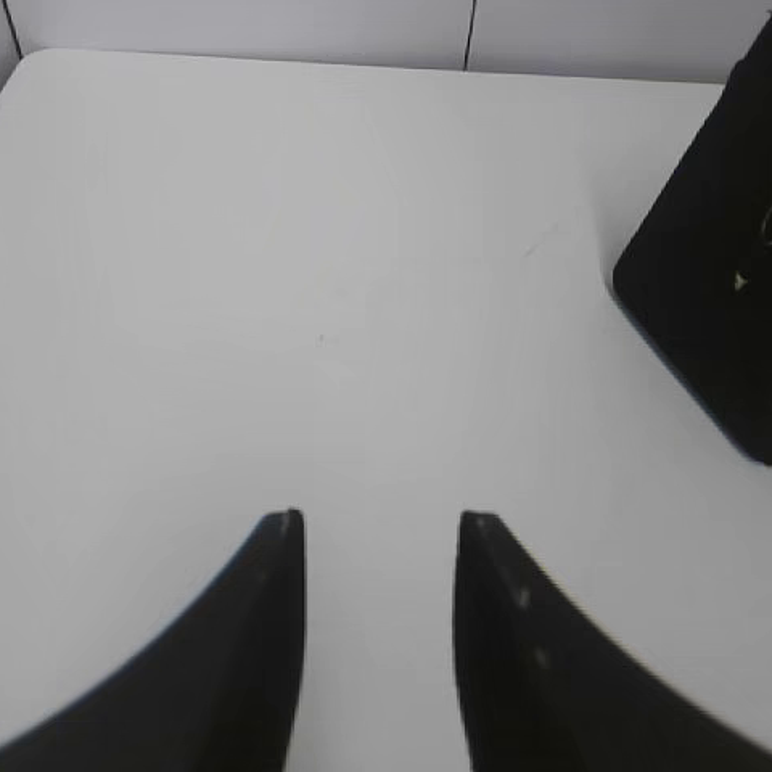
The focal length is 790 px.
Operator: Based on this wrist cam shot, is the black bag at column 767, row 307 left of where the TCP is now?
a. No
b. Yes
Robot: a
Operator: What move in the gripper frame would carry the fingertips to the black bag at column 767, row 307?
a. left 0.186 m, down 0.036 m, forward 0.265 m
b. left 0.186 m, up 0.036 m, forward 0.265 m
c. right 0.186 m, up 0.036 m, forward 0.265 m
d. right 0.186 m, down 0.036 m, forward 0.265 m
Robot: d
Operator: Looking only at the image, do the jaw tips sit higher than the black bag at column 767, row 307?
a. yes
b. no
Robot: b
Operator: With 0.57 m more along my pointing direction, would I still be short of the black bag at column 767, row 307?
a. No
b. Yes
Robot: a
